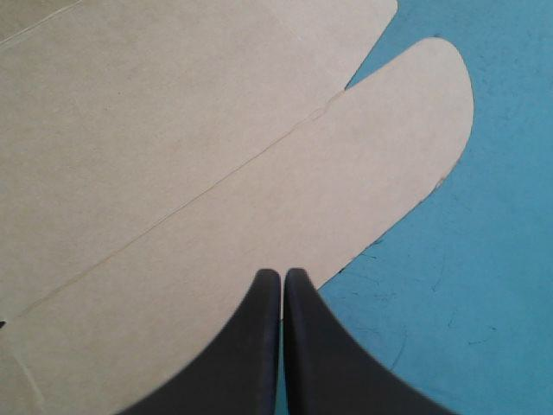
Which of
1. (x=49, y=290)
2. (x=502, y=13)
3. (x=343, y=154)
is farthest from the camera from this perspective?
(x=502, y=13)

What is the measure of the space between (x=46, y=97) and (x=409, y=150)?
263 millimetres

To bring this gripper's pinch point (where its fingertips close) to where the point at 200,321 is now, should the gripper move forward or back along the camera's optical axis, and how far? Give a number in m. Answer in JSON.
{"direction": "forward", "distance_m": 0.136}

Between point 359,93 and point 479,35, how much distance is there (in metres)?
0.127

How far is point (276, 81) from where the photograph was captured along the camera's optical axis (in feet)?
1.065

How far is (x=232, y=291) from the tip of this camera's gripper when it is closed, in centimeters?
15.1

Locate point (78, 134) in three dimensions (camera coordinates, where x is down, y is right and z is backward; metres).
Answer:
(-0.036, -0.135, -0.295)

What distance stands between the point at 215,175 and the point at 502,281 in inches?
8.11

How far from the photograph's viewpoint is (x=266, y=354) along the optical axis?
0.078m

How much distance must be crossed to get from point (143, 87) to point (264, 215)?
0.428ft

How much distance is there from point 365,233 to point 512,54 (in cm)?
20.8

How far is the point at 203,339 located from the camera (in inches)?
10.05

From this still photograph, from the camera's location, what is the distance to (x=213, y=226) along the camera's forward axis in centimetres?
28.0

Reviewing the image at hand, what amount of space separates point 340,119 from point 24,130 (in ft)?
0.721

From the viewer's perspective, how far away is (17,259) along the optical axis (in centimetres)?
26.2

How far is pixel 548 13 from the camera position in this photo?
38.1 cm

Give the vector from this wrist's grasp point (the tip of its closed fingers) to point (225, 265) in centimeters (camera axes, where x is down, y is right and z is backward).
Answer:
(1.8, -3.4, -14.9)

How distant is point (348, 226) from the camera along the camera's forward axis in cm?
28.9

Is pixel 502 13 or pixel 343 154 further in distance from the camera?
pixel 502 13

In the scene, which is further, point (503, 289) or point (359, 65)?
point (359, 65)

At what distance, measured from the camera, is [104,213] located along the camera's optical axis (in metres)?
0.277

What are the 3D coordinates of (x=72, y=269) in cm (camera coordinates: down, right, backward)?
(5.0, -12.4, -26.3)

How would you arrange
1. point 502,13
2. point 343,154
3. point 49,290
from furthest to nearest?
point 502,13 > point 343,154 > point 49,290

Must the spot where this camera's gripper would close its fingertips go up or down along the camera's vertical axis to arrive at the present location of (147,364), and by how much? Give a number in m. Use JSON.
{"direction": "down", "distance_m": 0.070}

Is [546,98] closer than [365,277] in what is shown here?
No

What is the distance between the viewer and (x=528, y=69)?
0.353 meters

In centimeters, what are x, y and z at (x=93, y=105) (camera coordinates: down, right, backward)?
(-5.8, -12.9, -30.4)
